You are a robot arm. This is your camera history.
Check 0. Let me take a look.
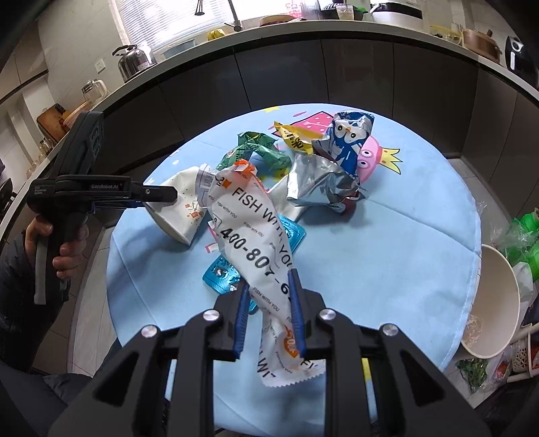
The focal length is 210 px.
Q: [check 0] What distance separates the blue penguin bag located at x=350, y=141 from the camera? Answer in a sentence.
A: I'd say 8 inches.
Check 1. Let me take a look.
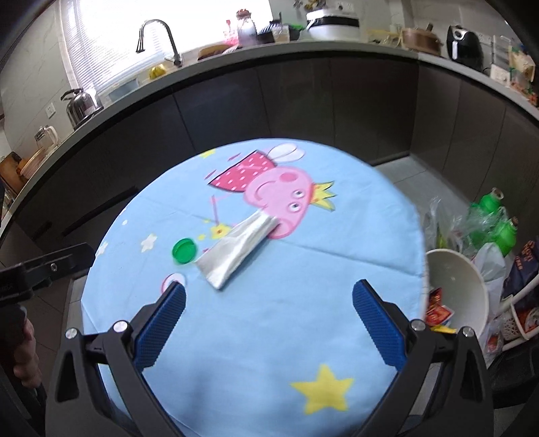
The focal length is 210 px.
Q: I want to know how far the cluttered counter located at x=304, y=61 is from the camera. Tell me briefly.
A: Roughly 26 inches from the viewpoint.
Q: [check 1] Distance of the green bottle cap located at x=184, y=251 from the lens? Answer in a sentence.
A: It's about 11 inches away.
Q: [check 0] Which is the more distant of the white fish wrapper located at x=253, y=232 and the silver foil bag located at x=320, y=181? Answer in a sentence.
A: That would be the silver foil bag.
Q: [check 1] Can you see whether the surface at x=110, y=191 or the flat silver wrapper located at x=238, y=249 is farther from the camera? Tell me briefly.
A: Looks like the surface at x=110, y=191.
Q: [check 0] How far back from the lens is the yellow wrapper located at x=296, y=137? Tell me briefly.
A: Close to 10 inches.
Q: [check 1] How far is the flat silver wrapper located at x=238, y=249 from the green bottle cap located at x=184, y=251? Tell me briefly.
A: 4 inches
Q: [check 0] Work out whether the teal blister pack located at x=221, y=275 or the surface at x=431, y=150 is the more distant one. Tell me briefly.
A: Probably the surface at x=431, y=150.
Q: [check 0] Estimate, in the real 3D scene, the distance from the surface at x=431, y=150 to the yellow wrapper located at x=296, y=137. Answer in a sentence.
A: My estimate is 9 inches.
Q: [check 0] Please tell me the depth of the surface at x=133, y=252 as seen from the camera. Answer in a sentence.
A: The depth is 10 inches.
